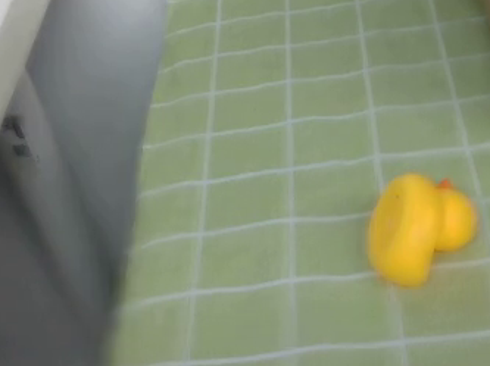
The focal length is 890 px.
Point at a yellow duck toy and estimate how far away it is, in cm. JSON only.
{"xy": [421, 218], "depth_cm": 40.1}
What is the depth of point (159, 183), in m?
0.491
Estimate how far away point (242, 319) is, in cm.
40.7
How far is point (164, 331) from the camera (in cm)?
40.9
